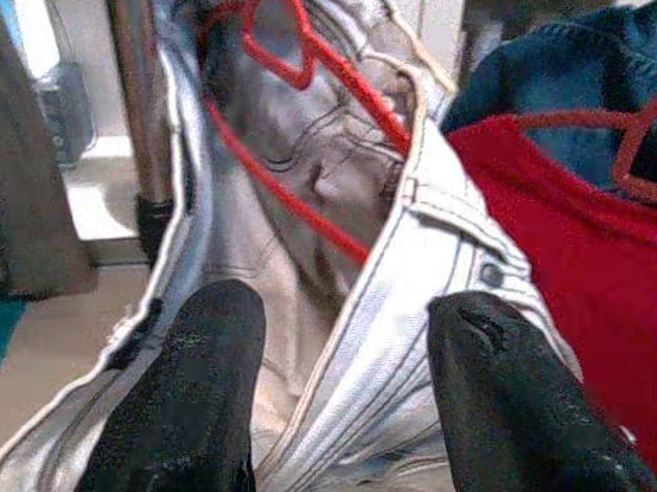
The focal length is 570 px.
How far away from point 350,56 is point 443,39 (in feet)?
2.169

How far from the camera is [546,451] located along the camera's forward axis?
6.3cm

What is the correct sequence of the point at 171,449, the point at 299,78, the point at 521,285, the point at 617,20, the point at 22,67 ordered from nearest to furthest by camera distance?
the point at 171,449
the point at 521,285
the point at 299,78
the point at 617,20
the point at 22,67

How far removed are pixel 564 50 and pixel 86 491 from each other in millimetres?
401

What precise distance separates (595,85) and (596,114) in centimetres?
1.9

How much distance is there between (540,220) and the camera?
335 mm

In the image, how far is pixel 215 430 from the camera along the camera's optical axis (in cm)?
6.4

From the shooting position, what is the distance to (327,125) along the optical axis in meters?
0.264

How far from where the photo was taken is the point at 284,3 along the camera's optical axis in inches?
10.19

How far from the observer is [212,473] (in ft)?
0.203

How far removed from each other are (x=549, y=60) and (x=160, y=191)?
0.894ft

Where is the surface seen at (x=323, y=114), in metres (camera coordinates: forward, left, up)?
(0.265, 0.002, 0.061)

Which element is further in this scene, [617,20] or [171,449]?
[617,20]

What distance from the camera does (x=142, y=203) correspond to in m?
0.276

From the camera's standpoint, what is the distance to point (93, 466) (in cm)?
6.1

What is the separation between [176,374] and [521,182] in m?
0.305

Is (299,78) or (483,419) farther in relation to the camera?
(299,78)

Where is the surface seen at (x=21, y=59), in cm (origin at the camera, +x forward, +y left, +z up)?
(100.7, 55.1, 33.7)

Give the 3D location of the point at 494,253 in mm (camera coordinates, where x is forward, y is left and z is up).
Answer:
(173, -50, -2)

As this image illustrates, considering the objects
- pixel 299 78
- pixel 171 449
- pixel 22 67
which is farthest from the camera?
pixel 22 67

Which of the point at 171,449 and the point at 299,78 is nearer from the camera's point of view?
the point at 171,449

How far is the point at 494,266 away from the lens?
172mm

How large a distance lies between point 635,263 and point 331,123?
0.180m
